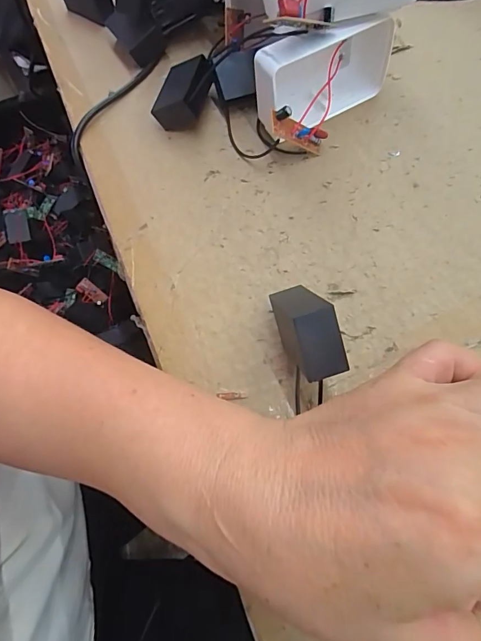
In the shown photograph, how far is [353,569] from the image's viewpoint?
0.12m

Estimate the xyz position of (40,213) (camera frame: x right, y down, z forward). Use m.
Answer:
(-0.302, -0.171, 0.636)

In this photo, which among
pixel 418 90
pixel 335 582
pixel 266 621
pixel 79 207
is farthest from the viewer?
pixel 79 207

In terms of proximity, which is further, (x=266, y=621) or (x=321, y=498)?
(x=266, y=621)

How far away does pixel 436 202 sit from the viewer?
241 millimetres

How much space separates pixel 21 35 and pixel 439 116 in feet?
3.01

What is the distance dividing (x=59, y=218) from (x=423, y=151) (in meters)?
0.56

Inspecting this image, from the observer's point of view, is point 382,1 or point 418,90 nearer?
point 382,1

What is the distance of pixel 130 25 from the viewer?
0.29 metres

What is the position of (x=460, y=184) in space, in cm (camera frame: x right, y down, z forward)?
(13.5, -8.5, 24.3)

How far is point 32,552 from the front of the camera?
27.5 cm

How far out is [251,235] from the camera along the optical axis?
0.24 meters

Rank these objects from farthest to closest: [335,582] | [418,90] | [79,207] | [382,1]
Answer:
[79,207]
[418,90]
[382,1]
[335,582]

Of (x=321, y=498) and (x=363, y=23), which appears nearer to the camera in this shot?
(x=321, y=498)

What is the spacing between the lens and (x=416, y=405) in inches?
5.58

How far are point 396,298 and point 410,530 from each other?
0.433ft

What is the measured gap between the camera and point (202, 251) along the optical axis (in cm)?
24.2

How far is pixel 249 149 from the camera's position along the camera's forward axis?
266mm

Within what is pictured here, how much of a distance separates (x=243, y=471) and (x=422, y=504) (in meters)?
0.06

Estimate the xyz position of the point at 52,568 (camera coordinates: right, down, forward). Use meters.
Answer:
(-0.113, 0.147, 0.282)

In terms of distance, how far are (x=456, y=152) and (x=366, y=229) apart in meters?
0.09

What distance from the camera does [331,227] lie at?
240 mm

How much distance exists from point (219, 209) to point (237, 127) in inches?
2.81
